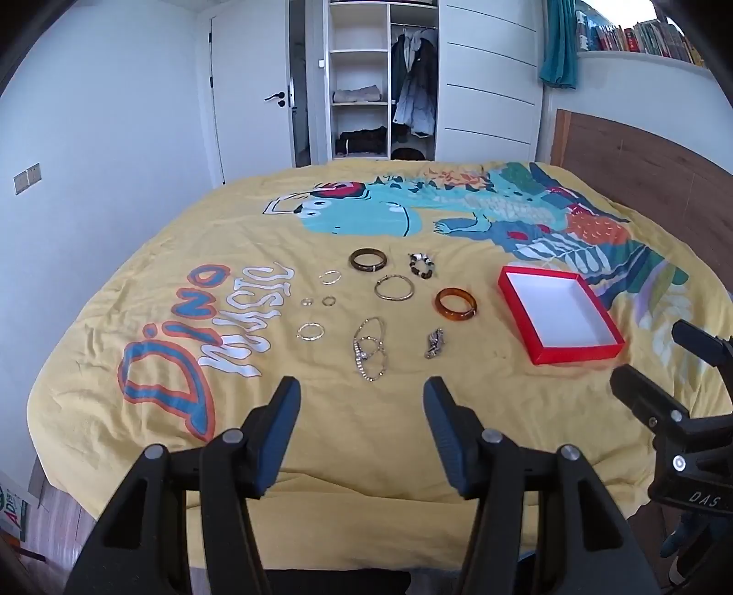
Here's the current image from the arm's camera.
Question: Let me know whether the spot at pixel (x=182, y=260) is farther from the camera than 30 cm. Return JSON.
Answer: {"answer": true}

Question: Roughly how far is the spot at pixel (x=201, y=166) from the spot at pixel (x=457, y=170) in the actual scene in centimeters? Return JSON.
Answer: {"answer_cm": 203.9}

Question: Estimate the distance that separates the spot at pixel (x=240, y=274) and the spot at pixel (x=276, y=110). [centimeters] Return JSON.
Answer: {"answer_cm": 168.7}

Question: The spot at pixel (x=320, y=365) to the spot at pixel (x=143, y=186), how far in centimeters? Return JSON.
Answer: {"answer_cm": 184.6}

